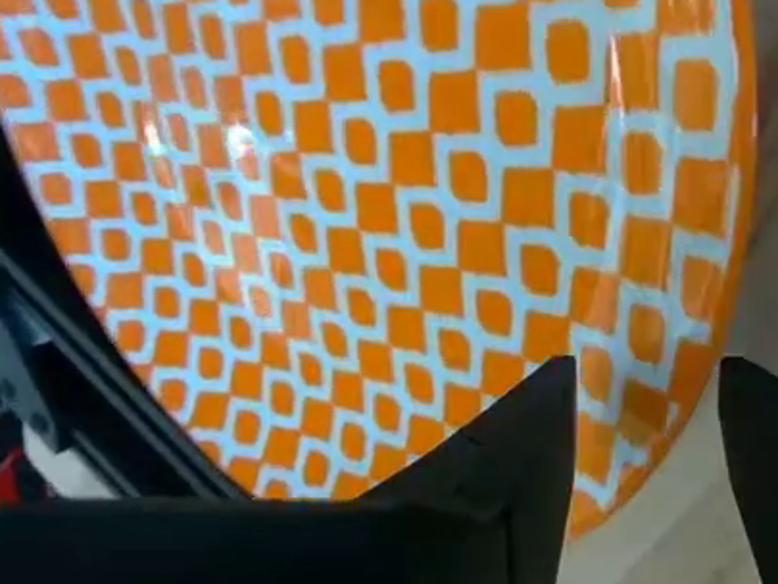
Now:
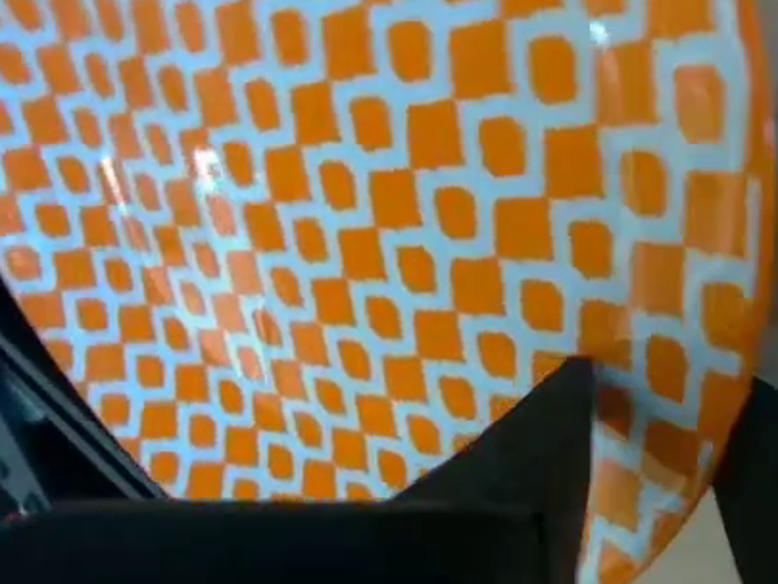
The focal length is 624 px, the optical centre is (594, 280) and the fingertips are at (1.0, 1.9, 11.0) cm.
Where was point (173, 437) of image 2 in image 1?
[183, 366]
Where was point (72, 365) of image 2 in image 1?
[92, 291]
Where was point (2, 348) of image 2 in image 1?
[10, 273]
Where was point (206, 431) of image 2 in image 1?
[215, 363]
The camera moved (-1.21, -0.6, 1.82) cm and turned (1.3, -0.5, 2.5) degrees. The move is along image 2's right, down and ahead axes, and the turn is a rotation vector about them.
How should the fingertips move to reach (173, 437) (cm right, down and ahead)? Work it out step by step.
Match in image 1: (183, 366)
Lens distortion: small
With the camera's turn undone = (183, 366) rotated by (-1.3, 0.5, -2.5) degrees = (194, 398)
Shift in y = 398 − 437 = -39 px
Pixels from centre = 398 − 280 = 118 px
Depth = (focal length × move down − pixels from centre × move ahead) ÷ shift = (624 × (-0.6) − 118 × 1.82) ÷ (-39) = (-374.4 − 214.76) ÷ (-39) = -589.16 ÷ (-39) = 15.1 cm
Right of the camera = (x − centre x) × depth ÷ focal length = (173 − 594) × 15.1 ÷ 624 = -10.2 cm
Down from the camera = (y − centre y) × depth ÷ focal length = (437 − 280) × 15.1 ÷ 624 = 3.8 cm
From the fingertips = (right, down, depth) − fingertips = (-10.2, 3.8, 15.1) − (1.0, 1.9, 11.0) = (-11.2, 1.9, 4.1) cm
If I closed now, would that point be between the fingertips? no
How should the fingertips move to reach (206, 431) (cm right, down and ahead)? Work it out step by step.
Match in image 1: (215, 363)
Lens distortion: small
With the camera's turn undone = (215, 363) rotated by (-1.3, 0.5, -2.5) degrees = (225, 393)
Shift in y = 393 − 431 = -38 px
Pixels from centre = 393 − 280 = 113 px
Depth = (focal length × move down − pixels from centre × move ahead) ÷ shift = (624 × (-0.6) − 113 × 1.82) ÷ (-38) = (-374.4 − 205.66) ÷ (-38) = -580.06 ÷ (-38) = 15.3 cm
Right of the camera = (x − centre x) × depth ÷ focal length = (206 − 594) × 15.3 ÷ 624 = -9.5 cm
Down from the camera = (y − centre y) × depth ÷ focal length = (431 − 280) × 15.3 ÷ 624 = 3.7 cm
From the fingertips = (right, down, depth) − fingertips = (-9.5, 3.7, 15.3) − (1.0, 1.9, 11.0) = (-10.5, 1.8, 4.3) cm
If I closed now, would that point be between the fingertips? no
